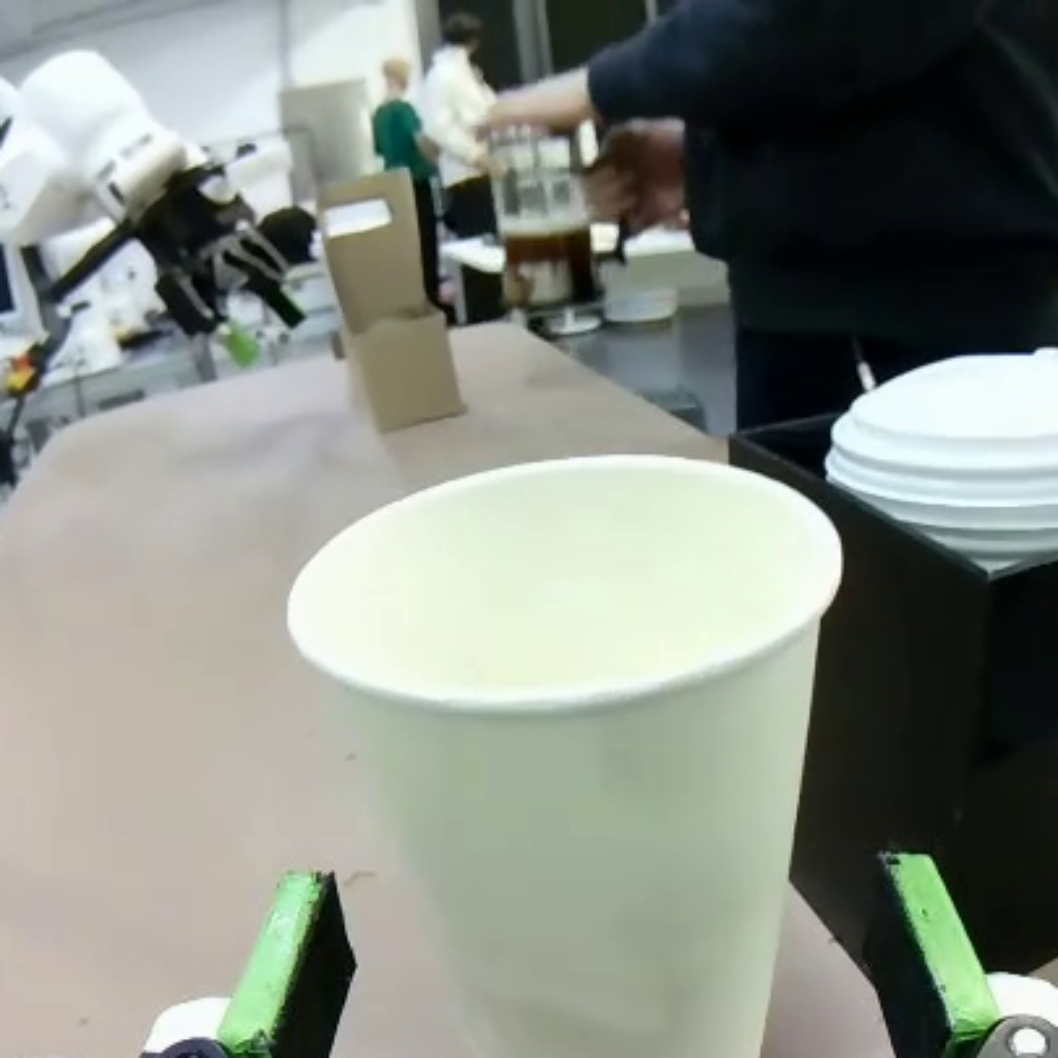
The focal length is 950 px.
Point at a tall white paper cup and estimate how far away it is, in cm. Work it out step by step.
Pixel: (565, 646)
Edges: (512, 468), (761, 1032)
Size in pixels = sqrt((761 - 512)^2 + (1032 - 468)^2) = 617 px
Real size: about 12.2 cm
Depth = focal length * real size / size in pixels = 950 * 12.2 / 617 = 18.8 cm
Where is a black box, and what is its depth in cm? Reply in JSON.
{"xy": [1020, 719], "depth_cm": 19.5}
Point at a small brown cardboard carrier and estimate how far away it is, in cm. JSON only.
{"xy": [398, 351], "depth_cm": 79.3}
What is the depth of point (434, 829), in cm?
13.5
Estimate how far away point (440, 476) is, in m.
0.685
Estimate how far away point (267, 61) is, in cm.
536.1
